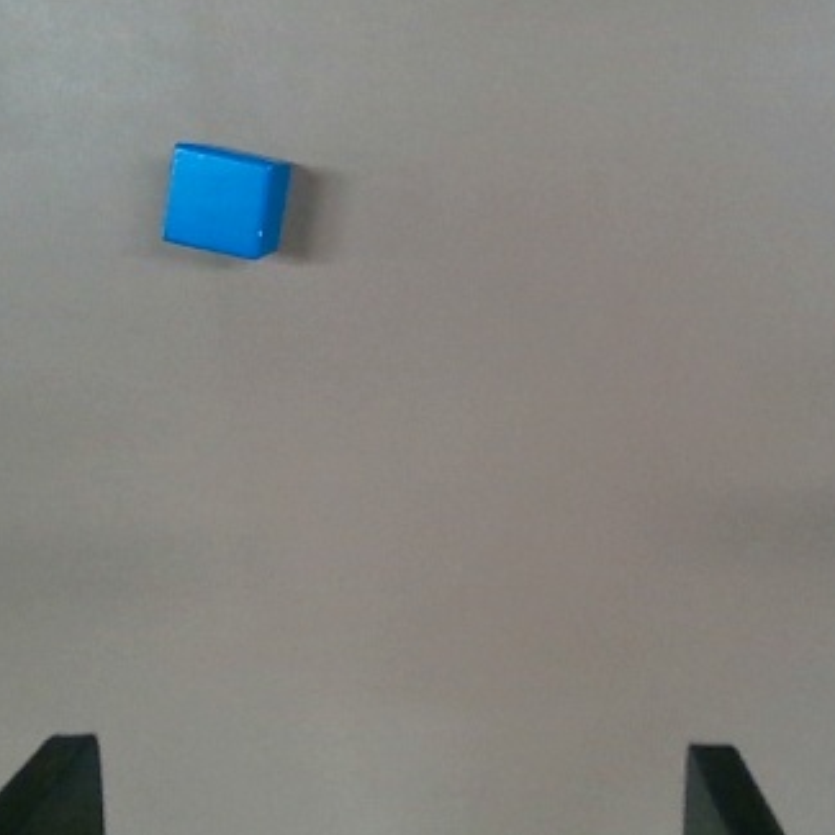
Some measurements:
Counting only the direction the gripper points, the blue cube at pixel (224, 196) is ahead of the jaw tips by 35 centimeters.
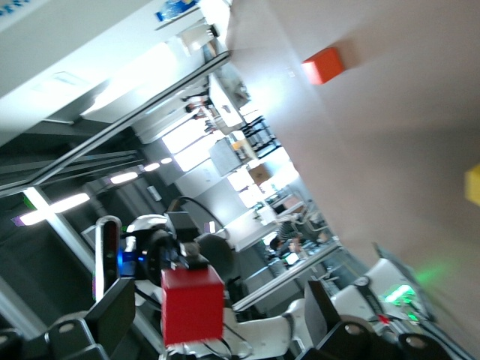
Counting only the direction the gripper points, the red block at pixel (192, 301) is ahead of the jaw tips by 13 centimeters.
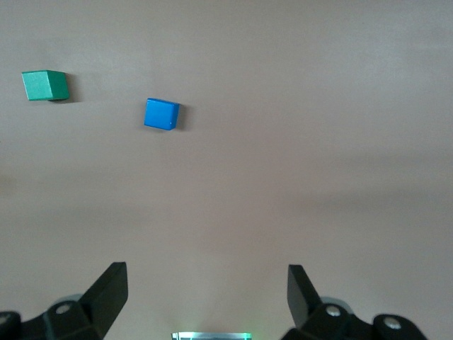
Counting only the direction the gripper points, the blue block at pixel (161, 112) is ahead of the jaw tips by 35 centimeters.
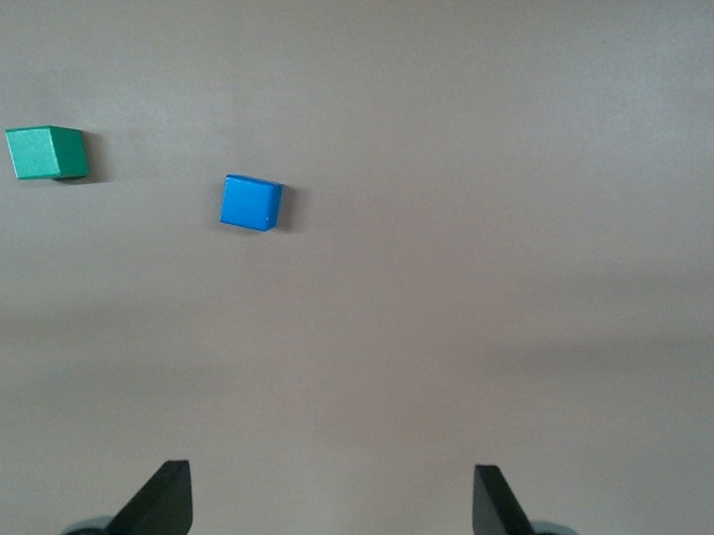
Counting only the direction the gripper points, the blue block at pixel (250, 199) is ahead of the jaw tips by 35 centimeters.
